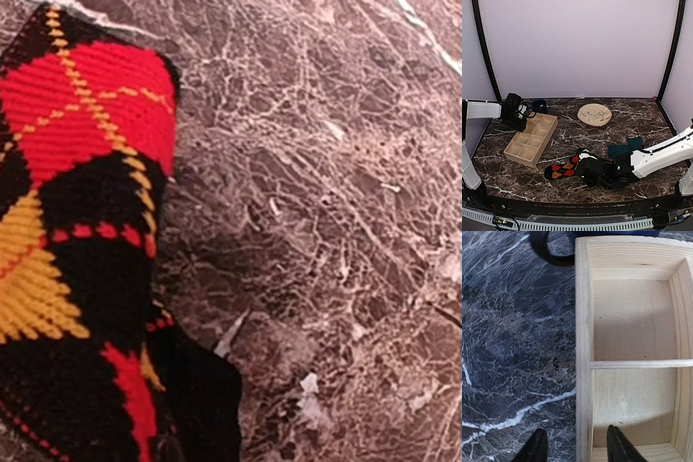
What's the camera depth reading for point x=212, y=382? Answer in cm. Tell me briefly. The depth is 15 centimetres.
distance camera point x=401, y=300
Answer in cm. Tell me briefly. That's 19 centimetres.
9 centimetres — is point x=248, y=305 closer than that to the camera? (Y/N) N.
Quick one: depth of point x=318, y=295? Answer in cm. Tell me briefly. Looks like 18 centimetres.
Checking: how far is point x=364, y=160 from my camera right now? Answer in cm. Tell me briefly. About 19 centimetres.
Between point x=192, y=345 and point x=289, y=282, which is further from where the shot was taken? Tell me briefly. That's point x=289, y=282.
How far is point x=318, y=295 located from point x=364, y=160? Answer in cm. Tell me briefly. Straight line: 5 centimetres.
